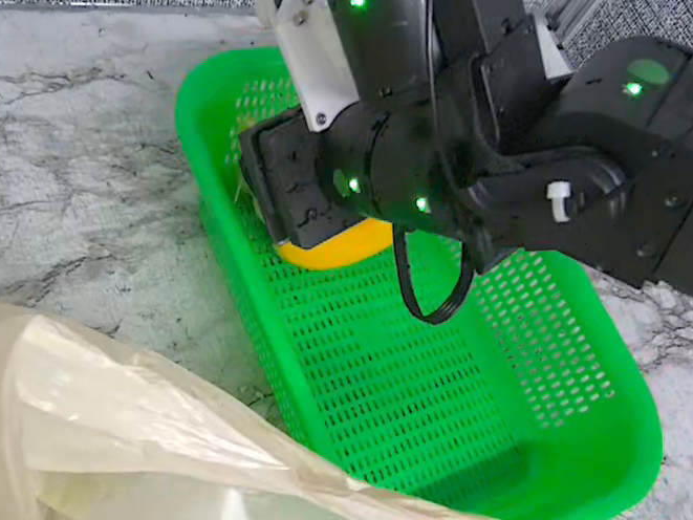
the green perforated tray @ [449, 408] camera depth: 55.5 cm
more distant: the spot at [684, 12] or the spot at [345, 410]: The spot at [684, 12]
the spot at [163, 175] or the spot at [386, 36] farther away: The spot at [163, 175]
